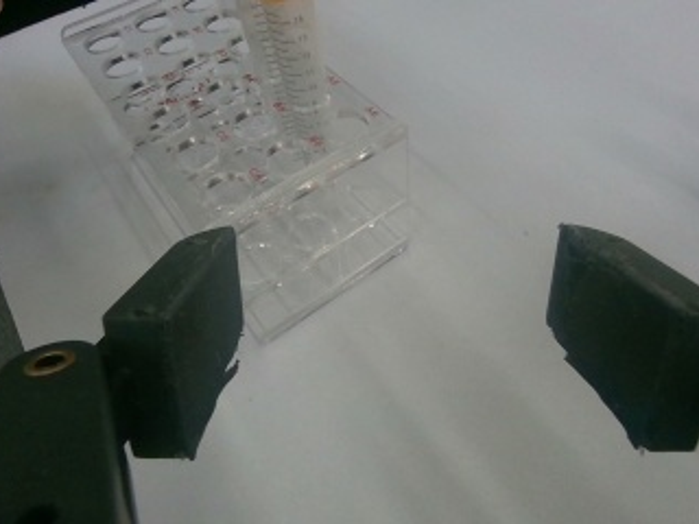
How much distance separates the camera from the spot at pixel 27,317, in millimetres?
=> 222 millimetres
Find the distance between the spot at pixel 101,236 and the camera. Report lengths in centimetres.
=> 24.4 centimetres
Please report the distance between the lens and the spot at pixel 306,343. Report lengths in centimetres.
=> 20.0 centimetres
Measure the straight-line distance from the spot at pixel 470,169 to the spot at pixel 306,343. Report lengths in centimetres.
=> 12.4 centimetres
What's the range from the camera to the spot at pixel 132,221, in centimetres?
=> 24.8 centimetres
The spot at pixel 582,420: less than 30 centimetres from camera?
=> Yes
